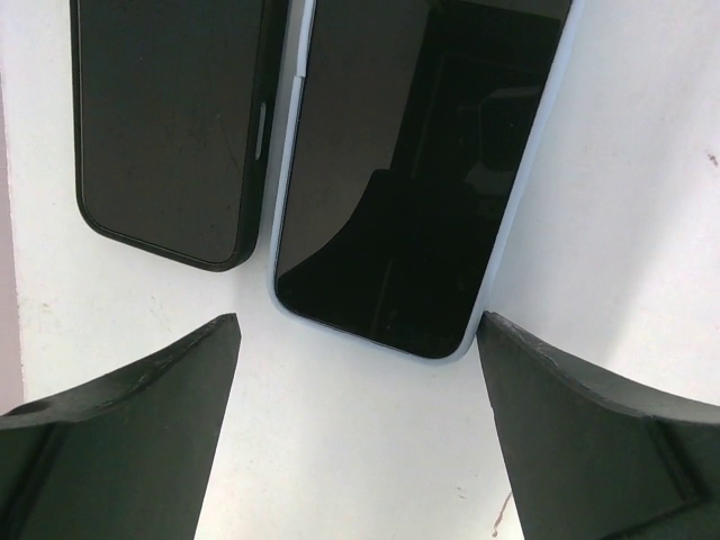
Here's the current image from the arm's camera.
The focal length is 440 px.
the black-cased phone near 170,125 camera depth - 14.5 centimeters
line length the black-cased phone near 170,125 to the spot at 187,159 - 1.2 centimeters
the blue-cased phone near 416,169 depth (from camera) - 13.1 centimeters
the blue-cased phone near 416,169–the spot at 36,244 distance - 17.2 centimeters
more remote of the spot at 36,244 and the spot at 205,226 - the spot at 36,244
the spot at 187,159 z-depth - 14.8 centimeters
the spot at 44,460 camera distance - 6.0 centimeters
